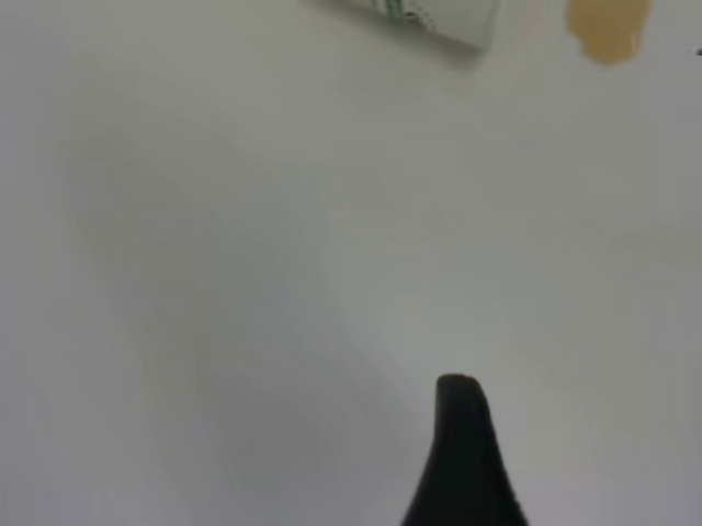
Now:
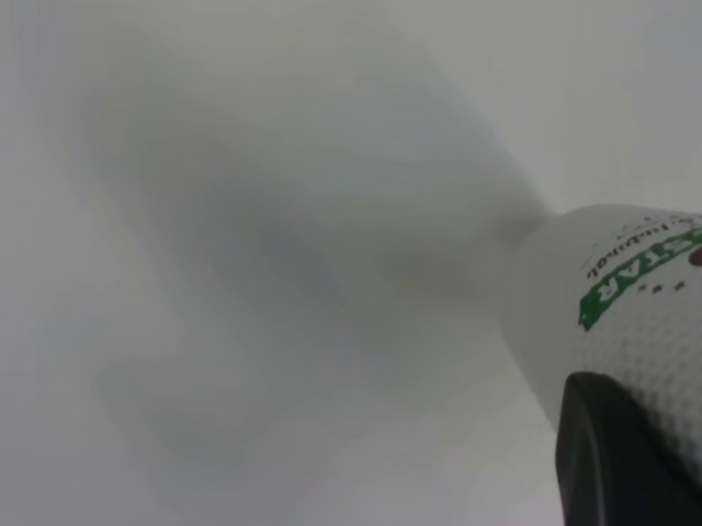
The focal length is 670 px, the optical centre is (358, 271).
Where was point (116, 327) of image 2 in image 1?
[206, 80]
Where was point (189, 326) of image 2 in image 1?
[247, 84]
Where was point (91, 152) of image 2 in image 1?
out of view
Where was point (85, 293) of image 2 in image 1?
[191, 59]
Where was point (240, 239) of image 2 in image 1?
[282, 37]
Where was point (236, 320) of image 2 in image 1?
[275, 83]
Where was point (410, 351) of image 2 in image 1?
[379, 110]
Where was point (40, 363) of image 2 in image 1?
[161, 96]
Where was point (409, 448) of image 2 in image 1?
[374, 168]
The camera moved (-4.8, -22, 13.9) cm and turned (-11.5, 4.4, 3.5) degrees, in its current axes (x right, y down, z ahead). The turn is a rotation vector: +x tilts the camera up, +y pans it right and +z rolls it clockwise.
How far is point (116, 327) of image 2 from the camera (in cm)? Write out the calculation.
Same point in image 1: (206, 80)
Lens distortion: small
Corrected for the turn = (206, 80) rotated by (11.5, -4.4, -3.5) degrees = (118, -70)
Shift in y = -70 − 327 = -397 px
Pixels from centre = -70 − 271 = -341 px
Depth = (focal length × move down − pixels from centre × move ahead) / shift = (670 × (-22) − (-341) × 13.9) / (-397) = (-14740 − (-4739.9)) / (-397) = -10000.1 / (-397) = 25.2 cm
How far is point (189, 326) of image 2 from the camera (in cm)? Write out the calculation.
Same point in image 1: (247, 84)
Lens distortion: small
Corrected for the turn = (247, 84) rotated by (11.5, -4.4, -3.5) degrees = (165, -67)
Shift in y = -67 − 326 = -393 px
Pixels from centre = -67 − 271 = -338 px
Depth = (focal length × move down − pixels from centre × move ahead) / shift = (670 × (-22) − (-338) × 13.9) / (-393) = (-14740 − (-4698.2)) / (-393) = -10041.8 / (-393) = 25.6 cm
